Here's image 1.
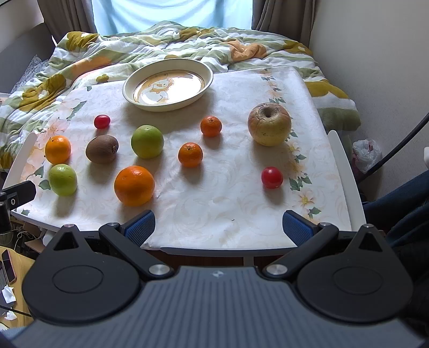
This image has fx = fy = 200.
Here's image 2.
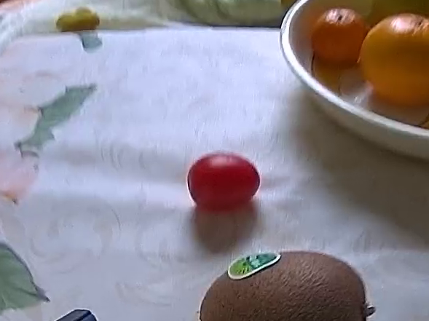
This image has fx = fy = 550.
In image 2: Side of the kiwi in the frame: right.
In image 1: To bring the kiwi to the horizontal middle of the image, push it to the right.
